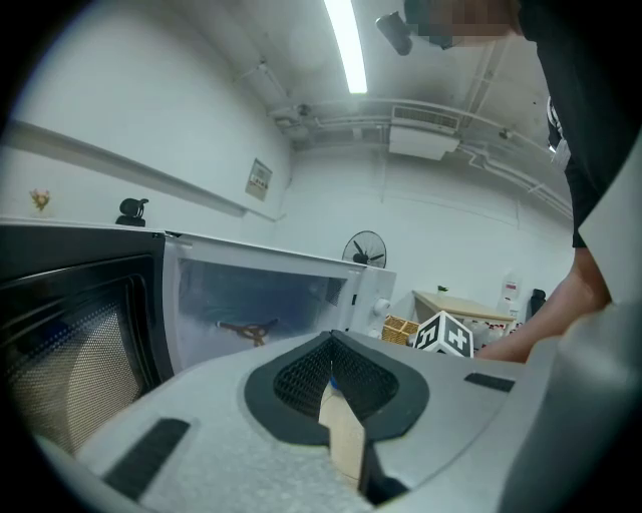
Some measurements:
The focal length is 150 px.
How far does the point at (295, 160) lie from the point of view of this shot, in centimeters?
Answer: approximately 272 centimeters
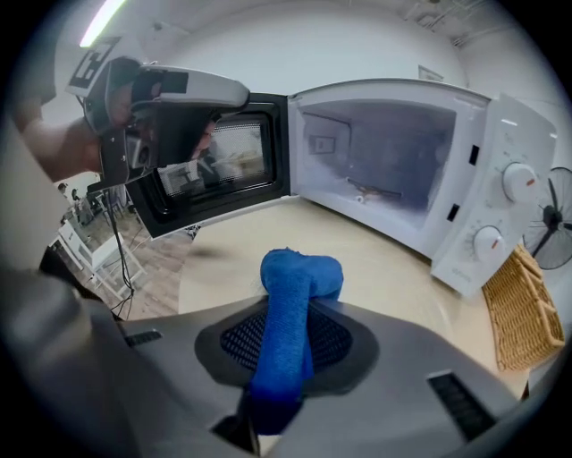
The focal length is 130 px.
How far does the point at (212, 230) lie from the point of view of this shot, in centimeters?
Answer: approximately 26 centimeters
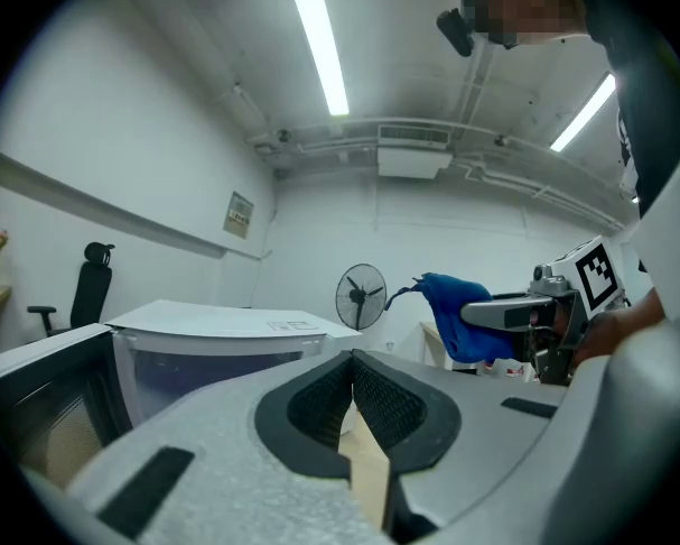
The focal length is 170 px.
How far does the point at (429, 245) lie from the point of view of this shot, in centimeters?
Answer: approximately 219 centimeters
